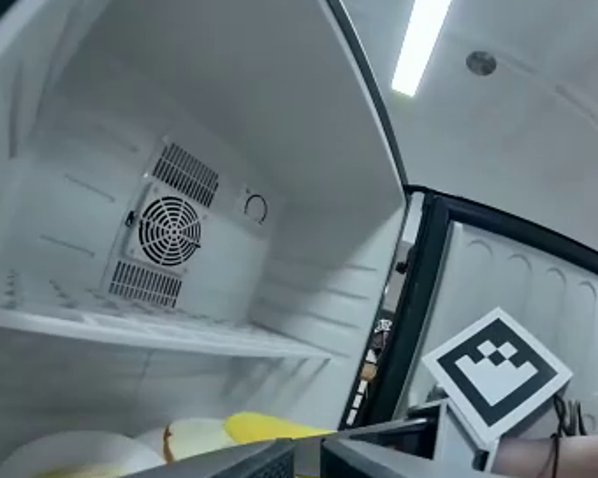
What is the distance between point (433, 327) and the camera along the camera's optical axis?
29.3 cm

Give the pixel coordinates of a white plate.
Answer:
(65,449)

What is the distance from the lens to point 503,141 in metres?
2.718

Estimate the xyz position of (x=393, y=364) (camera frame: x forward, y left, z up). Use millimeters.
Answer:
(282, -114, -147)

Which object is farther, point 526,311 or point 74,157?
point 526,311

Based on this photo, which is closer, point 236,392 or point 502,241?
point 502,241

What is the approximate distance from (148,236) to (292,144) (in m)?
0.197

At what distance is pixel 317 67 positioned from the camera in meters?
0.210

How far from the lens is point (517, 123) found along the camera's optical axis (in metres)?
2.393

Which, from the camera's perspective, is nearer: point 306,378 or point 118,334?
point 118,334

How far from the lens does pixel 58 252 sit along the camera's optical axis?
0.687 feet

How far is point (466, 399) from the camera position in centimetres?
11.0

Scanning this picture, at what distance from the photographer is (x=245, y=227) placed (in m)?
0.410

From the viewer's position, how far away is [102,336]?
11.2cm

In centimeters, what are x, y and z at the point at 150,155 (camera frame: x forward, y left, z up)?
(28.4, 16.5, 10.0)

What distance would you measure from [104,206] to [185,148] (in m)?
0.120

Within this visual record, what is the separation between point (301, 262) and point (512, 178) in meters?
3.447

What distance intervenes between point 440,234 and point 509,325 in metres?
0.208
